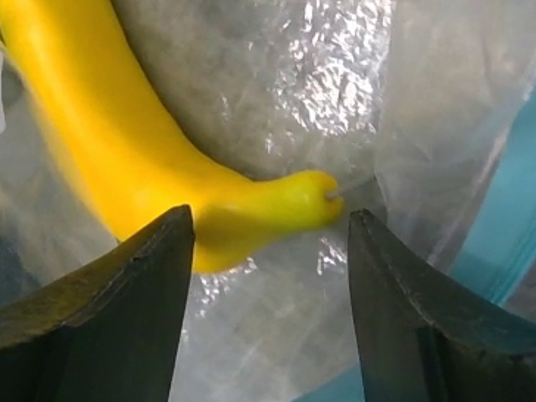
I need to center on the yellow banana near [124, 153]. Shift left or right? left
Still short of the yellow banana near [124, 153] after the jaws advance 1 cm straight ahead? yes
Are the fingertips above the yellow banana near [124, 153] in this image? no
